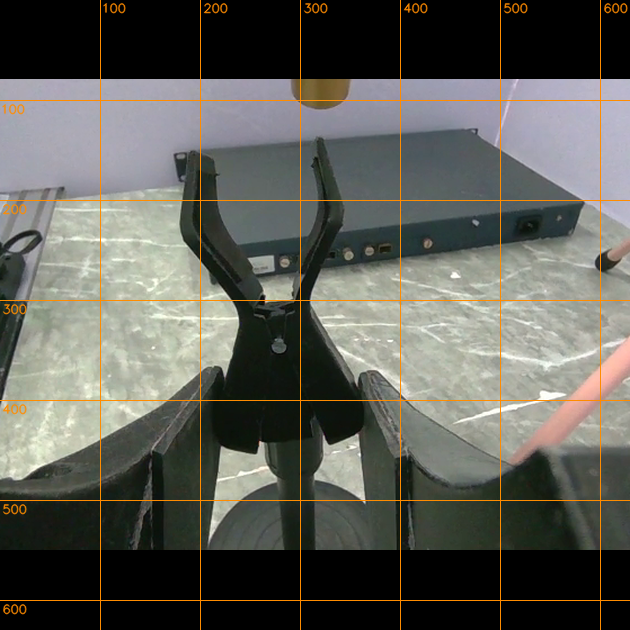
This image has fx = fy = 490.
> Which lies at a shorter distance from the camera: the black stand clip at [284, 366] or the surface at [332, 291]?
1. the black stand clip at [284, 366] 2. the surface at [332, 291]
1.
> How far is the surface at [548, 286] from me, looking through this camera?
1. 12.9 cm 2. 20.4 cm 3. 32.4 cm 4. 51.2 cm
4.
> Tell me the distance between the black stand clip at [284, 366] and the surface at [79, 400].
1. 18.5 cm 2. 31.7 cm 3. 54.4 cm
2.
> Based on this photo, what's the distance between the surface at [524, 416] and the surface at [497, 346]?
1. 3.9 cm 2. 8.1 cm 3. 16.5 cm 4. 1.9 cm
2.
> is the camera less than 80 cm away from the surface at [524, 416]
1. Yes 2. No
1.
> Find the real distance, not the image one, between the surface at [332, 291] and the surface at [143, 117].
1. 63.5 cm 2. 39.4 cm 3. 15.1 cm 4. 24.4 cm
2.
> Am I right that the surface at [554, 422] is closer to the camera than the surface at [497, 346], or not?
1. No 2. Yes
2.
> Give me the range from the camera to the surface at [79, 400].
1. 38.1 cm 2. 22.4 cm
1.
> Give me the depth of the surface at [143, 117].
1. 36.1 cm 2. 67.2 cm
2.
